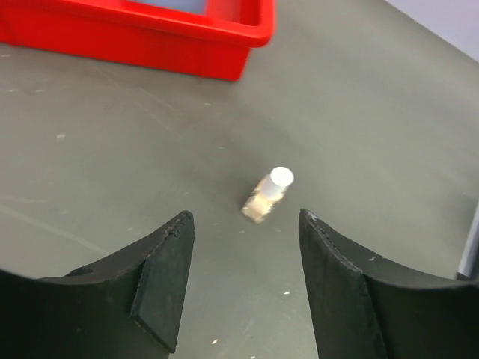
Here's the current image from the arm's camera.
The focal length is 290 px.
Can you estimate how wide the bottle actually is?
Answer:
0.8 inches
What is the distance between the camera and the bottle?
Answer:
8.7 inches
